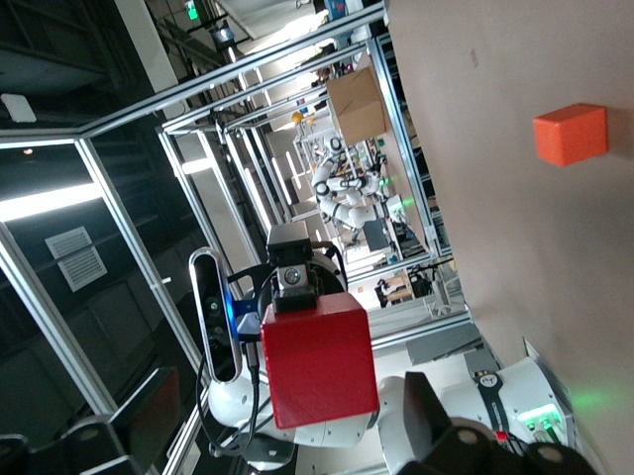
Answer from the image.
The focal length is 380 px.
(1) Could you tell me the width of the red block at (318, 348)?
Solution: Roughly 7.7 centimeters.
(2) Camera distance of the red block at (318, 348)?
Solution: Roughly 27.3 centimeters.
